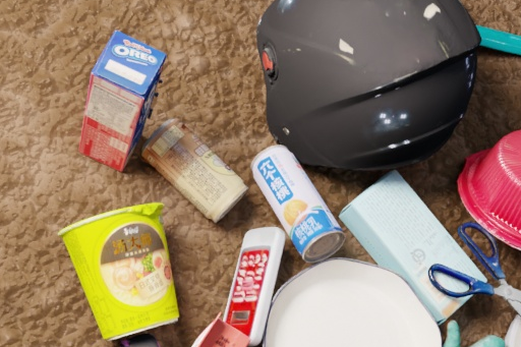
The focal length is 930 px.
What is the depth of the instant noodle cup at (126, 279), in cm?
96.3
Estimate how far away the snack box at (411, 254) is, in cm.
108.5
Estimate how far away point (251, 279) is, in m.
1.01
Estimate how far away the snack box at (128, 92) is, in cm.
95.7
